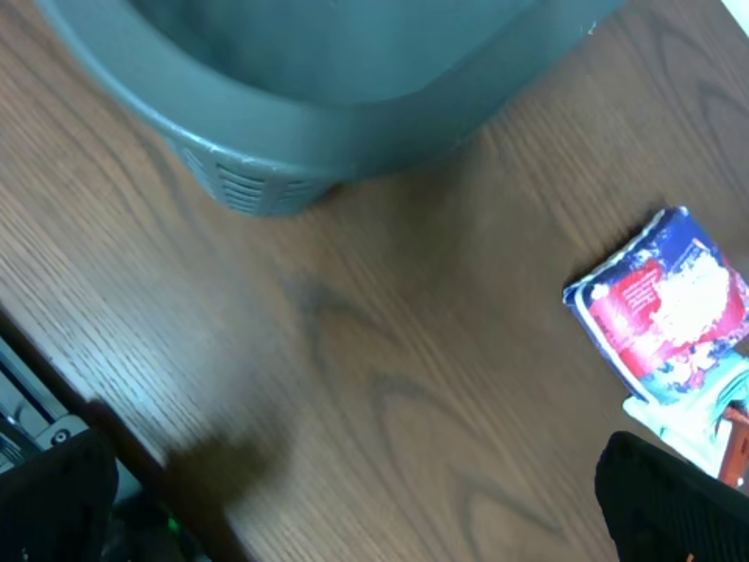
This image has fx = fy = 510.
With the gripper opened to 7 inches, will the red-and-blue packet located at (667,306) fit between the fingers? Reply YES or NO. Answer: YES
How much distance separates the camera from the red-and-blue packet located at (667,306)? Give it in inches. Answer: about 16.0 inches
